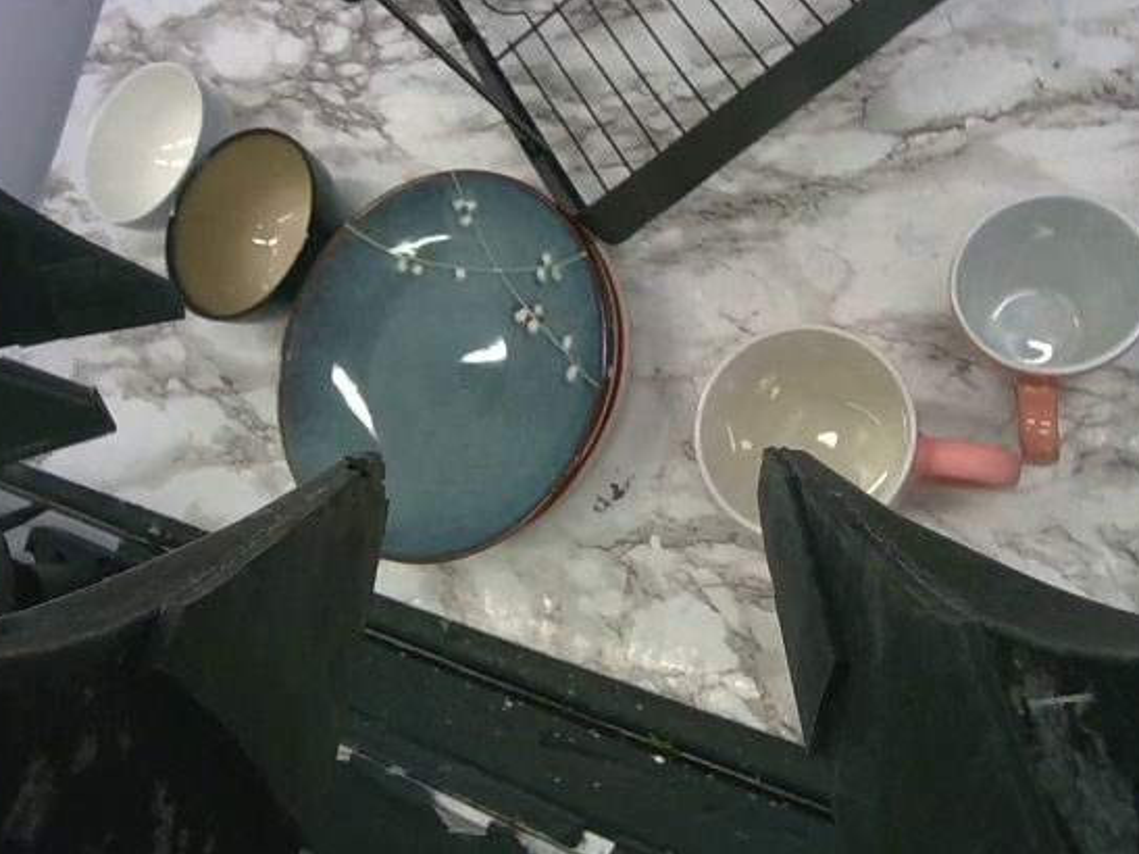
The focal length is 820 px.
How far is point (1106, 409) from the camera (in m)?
0.355
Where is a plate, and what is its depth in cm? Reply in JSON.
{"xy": [450, 348], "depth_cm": 45.4}
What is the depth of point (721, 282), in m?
0.438
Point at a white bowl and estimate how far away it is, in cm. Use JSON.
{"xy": [159, 119], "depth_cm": 58.8}
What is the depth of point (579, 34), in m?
0.505
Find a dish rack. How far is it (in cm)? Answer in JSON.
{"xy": [646, 15], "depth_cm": 48.9}
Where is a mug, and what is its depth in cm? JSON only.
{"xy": [1052, 278], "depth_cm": 34.4}
